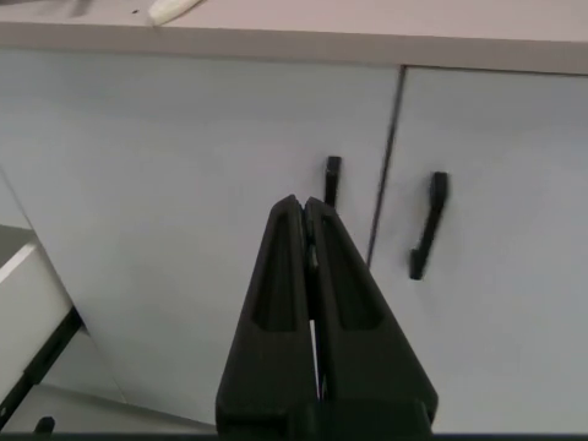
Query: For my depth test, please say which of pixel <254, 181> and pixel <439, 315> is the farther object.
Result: pixel <439, 315>
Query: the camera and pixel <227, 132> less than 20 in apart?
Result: Yep
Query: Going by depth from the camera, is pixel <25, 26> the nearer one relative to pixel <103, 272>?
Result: Yep
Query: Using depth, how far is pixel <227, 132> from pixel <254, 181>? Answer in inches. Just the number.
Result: 2.0
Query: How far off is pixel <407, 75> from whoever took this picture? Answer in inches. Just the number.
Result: 10.9
